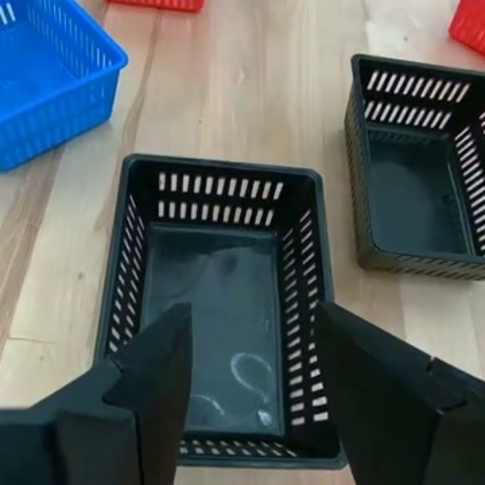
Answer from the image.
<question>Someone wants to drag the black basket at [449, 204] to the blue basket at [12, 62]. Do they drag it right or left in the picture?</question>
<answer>left</answer>
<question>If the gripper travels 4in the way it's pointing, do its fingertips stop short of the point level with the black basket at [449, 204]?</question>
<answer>Yes.</answer>
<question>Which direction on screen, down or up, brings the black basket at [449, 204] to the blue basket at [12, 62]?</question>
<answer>up</answer>
